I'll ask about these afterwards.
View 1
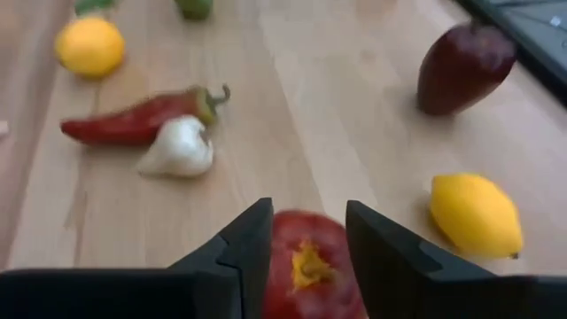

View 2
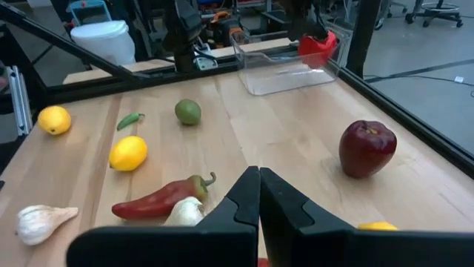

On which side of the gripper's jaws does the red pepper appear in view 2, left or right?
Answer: Left
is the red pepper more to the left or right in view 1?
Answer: Left
